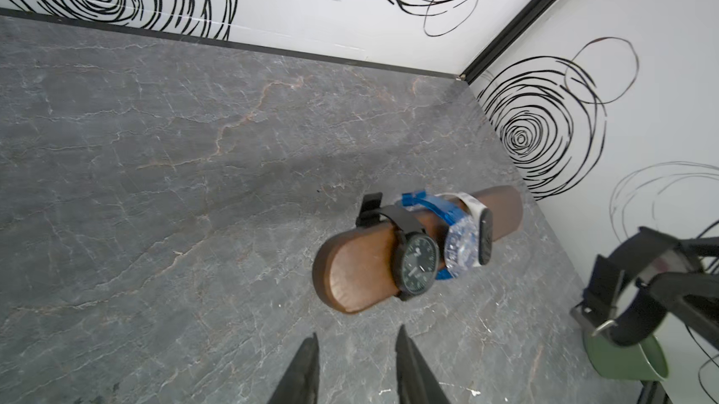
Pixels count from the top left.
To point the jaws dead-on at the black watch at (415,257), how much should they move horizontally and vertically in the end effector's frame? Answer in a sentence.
In the gripper's own frame, pointing the fingers straight at the black watch at (415,257) calls for a shift of 0.041 m right and 0.038 m down.
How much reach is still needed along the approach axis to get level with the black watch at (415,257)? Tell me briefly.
Roughly 0.090 m ahead of the tips.
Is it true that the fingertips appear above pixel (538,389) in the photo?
Yes.
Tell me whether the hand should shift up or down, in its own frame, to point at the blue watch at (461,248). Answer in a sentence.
To aim directly at the blue watch at (461,248), the end effector must shift, in its own frame, down.
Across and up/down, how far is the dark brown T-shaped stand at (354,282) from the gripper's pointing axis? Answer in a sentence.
The alignment correction needed for the dark brown T-shaped stand at (354,282) in gripper coordinates is 0.001 m left and 0.037 m down.
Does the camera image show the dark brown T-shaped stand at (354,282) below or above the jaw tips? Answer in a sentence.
In the camera image, the dark brown T-shaped stand at (354,282) is above the jaw tips.
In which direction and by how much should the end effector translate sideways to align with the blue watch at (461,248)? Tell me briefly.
Close to 0.077 m right.
